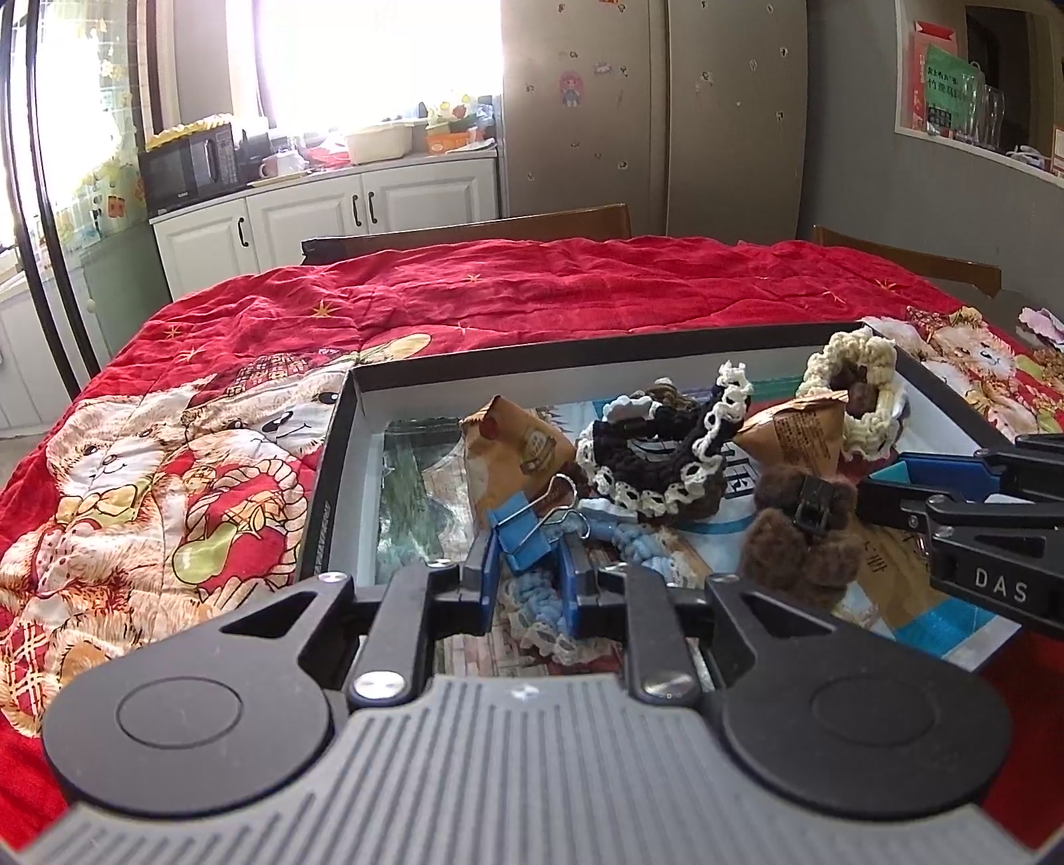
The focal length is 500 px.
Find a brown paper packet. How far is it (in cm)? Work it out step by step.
Position in the image: (515, 452)
Edges: (474, 413), (535, 497)
Span in the image = sqrt((535 - 474)^2 + (497 - 413)^2) = 104 px
True span ≈ 3.8 cm
Distance = focal length * true span / span in the image = 500 * 3.8 / 104 = 18.3 cm
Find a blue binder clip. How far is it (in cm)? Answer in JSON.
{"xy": [526, 539], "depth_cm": 14.0}
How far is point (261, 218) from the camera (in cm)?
149.0
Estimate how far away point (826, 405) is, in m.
0.185
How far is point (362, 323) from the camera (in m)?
0.372
